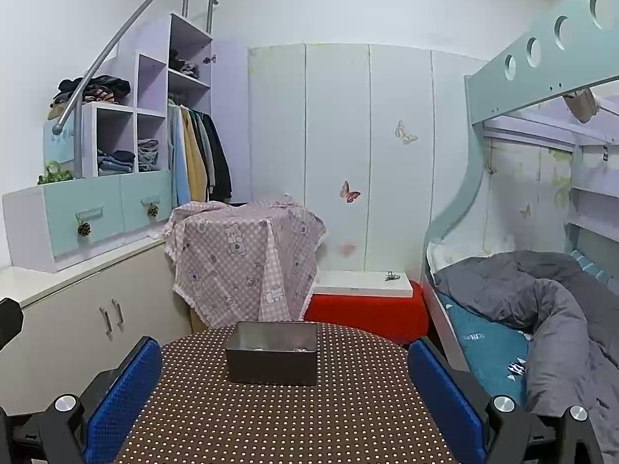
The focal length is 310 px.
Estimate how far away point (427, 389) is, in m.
0.091
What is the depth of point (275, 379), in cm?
45.1
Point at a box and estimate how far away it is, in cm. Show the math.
Position in the image: (263, 353)
Edges: (225, 353), (316, 354)
Span in pixels = √((316 - 225)² + (354 - 353)²) = 91 px
Real span ≈ 13.6 cm
Distance = focal length × real span / span in pixels = 310 × 13.6 / 91 = 46.3 cm
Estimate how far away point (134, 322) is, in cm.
106.4
